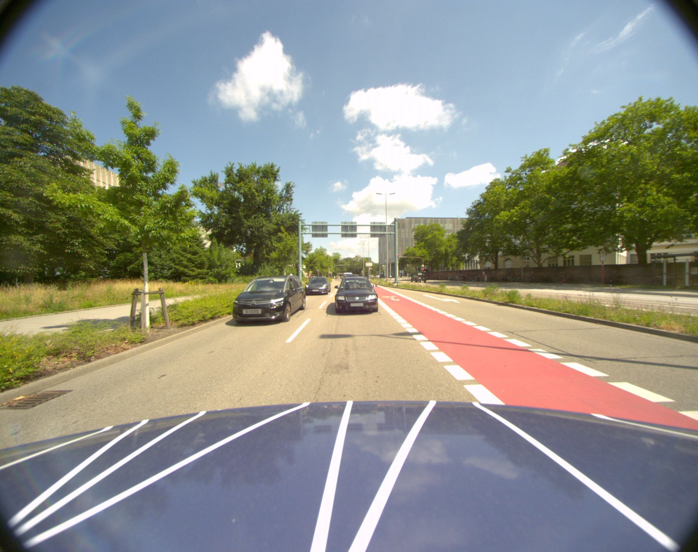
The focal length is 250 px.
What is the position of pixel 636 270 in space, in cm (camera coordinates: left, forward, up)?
(-2967, 2544, 82)

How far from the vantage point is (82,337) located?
18.0ft

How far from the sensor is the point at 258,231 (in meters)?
32.7

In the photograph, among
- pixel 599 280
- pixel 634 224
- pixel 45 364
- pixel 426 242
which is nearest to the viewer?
pixel 45 364

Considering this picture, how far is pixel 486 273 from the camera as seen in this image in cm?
4437

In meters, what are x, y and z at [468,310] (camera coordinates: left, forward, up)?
(-4.99, 10.32, -1.34)

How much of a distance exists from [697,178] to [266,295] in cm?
3335

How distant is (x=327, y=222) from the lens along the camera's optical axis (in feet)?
89.6

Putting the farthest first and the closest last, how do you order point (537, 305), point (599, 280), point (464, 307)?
1. point (599, 280)
2. point (464, 307)
3. point (537, 305)

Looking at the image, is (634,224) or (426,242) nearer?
(634,224)

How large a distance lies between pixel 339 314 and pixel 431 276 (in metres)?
59.3

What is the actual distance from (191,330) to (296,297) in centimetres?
365

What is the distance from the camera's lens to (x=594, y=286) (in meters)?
23.6

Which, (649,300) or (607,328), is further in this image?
(649,300)

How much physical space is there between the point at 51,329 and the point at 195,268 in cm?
2000

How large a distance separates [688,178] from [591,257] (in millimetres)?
21846

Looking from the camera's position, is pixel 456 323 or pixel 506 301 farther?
pixel 506 301

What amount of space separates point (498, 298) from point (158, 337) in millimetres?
14197

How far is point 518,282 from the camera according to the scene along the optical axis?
1396 inches

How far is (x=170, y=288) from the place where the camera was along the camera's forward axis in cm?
1796

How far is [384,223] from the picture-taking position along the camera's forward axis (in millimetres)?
27738

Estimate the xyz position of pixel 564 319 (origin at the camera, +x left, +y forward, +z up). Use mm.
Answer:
(-6630, 7597, -1255)

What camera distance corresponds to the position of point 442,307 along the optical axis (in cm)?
1145
